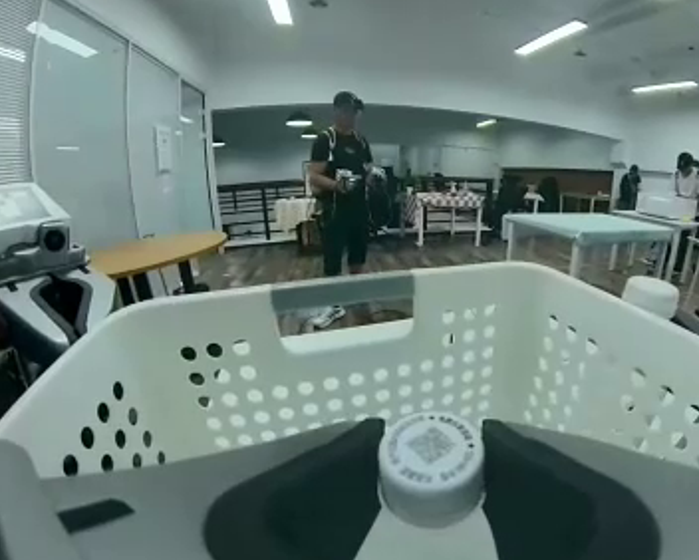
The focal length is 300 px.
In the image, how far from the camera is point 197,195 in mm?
4032

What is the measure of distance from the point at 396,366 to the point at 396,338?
0.061 feet

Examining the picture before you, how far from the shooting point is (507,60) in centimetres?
384.9

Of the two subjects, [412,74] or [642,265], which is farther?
[412,74]

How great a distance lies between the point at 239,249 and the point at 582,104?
671.9cm

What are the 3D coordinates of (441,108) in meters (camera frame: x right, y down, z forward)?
(1.359, -2.784, 4.251)

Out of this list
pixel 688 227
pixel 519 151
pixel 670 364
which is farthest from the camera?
pixel 519 151

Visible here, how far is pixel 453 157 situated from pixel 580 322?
591.9cm

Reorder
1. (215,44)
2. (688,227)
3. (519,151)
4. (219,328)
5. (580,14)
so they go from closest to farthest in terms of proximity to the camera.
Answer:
1. (219,328)
2. (688,227)
3. (580,14)
4. (215,44)
5. (519,151)

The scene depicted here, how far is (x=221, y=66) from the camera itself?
3991 mm

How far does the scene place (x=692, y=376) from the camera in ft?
0.224

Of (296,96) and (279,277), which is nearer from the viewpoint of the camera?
(279,277)

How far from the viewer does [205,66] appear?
3.880 m

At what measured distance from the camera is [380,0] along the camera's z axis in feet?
10.417

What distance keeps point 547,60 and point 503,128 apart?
1.522 m

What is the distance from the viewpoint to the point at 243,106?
4238mm

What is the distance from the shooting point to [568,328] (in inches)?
5.70

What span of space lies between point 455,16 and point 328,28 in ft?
6.139

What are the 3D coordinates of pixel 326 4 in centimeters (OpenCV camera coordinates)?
(-41.0, -280.0, 251.9)

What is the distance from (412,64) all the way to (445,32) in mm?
772

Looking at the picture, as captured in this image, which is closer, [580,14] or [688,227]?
[688,227]

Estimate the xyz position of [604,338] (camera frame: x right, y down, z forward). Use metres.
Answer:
(0.131, 0.032, 0.118)

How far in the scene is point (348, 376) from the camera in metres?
0.179
